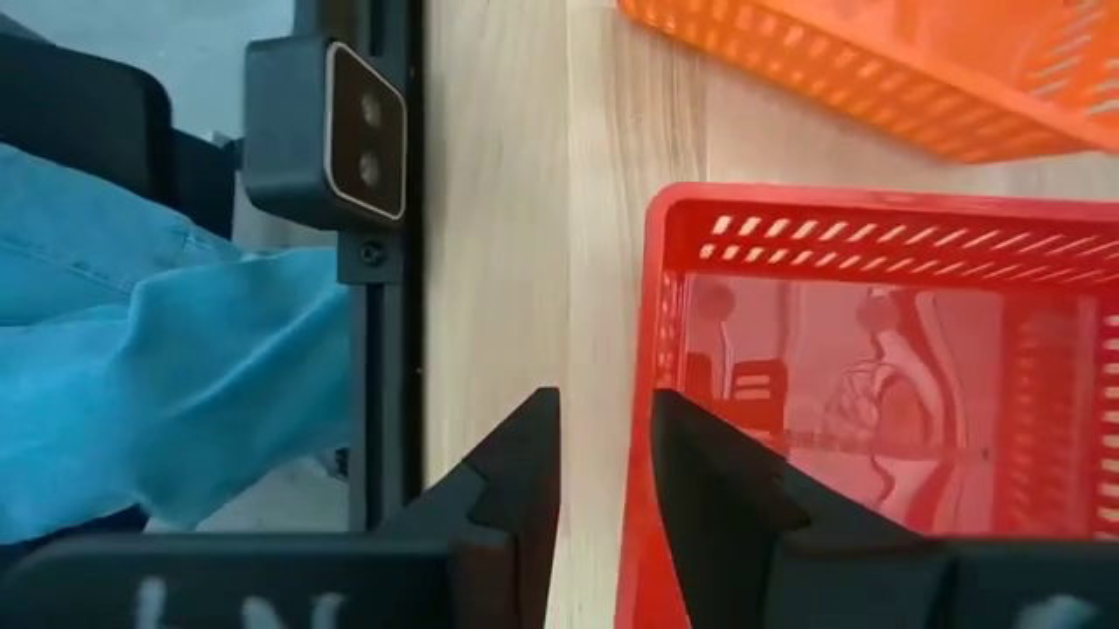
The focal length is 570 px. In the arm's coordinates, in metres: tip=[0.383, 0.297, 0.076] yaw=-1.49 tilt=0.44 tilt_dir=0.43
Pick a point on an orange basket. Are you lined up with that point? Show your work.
Orange basket: at (845, 46)
Spot straight below the gripper: (629, 383)
Error right in the picture ≈ 0.055 m
Error up in the picture ≈ 0.088 m
Picture right, in the arm's axes = (cos(yaw), sin(yaw)) = (cos(-1.49), sin(-1.49)) = (0.081, -0.997)
Picture up, in the arm's axes = (-sin(yaw), cos(yaw)) = (0.997, 0.081)
Move = error right × picture right + error up × picture up = 0.055 × (0.081, -0.997) + 0.088 × (0.997, 0.081) = (0.092, -0.048) m
New position = tip + move = (0.383, 0.297) + (0.092, -0.048) = (0.475, 0.249) m
Distance to move = √(0.092² + (-0.048)²) = 0.104 m
Lined up (within 0.02 m)? 0.104 ≥ 0.02, so no
